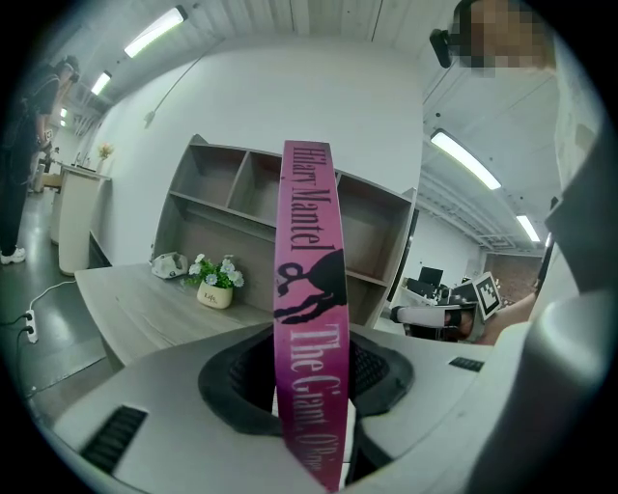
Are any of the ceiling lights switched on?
Yes, several long ceiling lights are lit.
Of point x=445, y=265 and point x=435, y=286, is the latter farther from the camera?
no
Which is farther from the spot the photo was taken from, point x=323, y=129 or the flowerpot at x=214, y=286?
point x=323, y=129
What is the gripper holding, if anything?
A pink book, spine facing the camera
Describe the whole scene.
A wide fisheye view shows a white-walled room with a desk that has empty shelves at its back and a small pot of white and blue flowers on top. A pink book stands upright in front of the camera, between the dark gripper jaws. A person stands at the far left, and there is more furniture and equipment in the background under bright ceiling lights.
